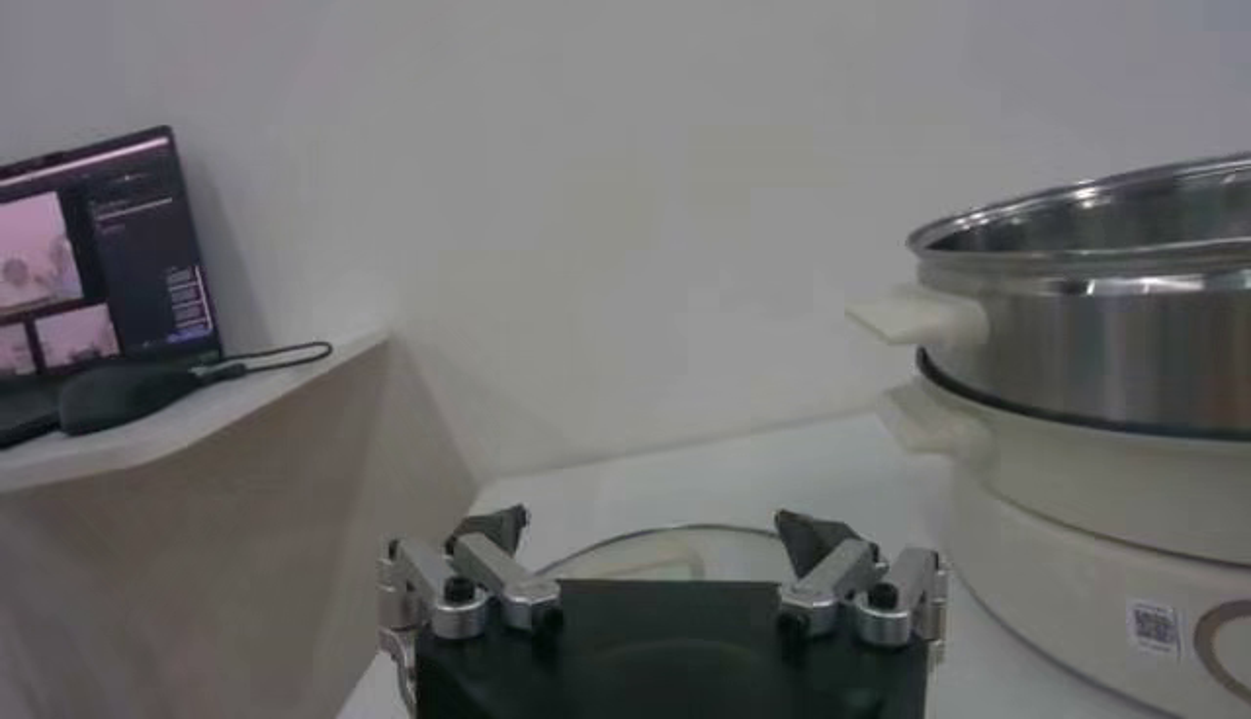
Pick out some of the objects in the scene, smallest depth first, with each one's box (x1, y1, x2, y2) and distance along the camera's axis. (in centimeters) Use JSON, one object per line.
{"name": "white electric steamer pot", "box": [848, 156, 1251, 717], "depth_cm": 25.9}
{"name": "black computer mouse", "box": [59, 363, 205, 436], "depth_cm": 47.1}
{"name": "black laptop", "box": [0, 127, 221, 447], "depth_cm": 70.3}

